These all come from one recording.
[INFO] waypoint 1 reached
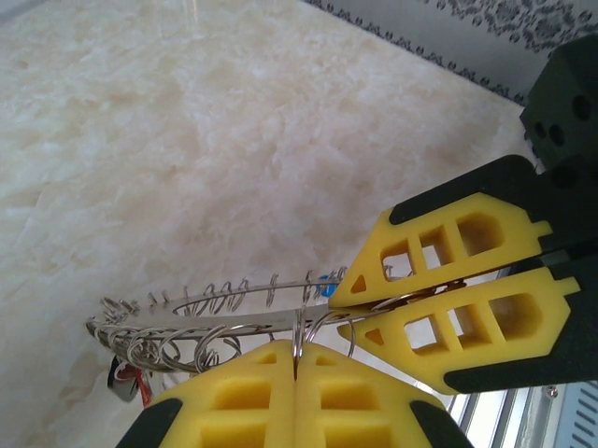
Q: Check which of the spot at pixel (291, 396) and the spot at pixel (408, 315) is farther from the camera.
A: The spot at pixel (408, 315).
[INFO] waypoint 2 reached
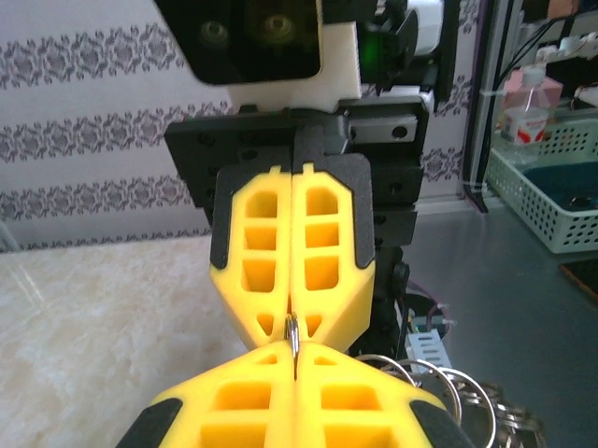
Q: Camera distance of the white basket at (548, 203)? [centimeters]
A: 55.5 centimeters.
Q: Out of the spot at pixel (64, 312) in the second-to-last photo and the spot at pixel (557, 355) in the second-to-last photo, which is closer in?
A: The spot at pixel (557, 355) in the second-to-last photo.
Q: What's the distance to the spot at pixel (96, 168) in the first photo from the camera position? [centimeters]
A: 40.0 centimeters.
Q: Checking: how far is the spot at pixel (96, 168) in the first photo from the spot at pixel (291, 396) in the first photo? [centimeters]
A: 40.8 centimeters.
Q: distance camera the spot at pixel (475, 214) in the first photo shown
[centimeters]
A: 9.9 centimeters.
